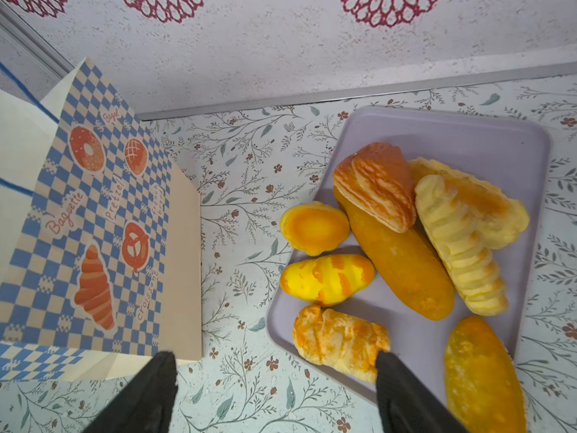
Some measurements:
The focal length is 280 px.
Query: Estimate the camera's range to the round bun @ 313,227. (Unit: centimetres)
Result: About 37.8 centimetres.
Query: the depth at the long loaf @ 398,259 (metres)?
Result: Maybe 0.324 metres.
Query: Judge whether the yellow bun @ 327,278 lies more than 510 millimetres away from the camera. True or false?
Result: False.
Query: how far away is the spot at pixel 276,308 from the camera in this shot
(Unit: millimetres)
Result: Maybe 403 millimetres.
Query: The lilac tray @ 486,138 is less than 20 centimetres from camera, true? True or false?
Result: False.
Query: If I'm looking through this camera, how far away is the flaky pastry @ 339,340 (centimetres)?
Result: Roughly 31.9 centimetres.
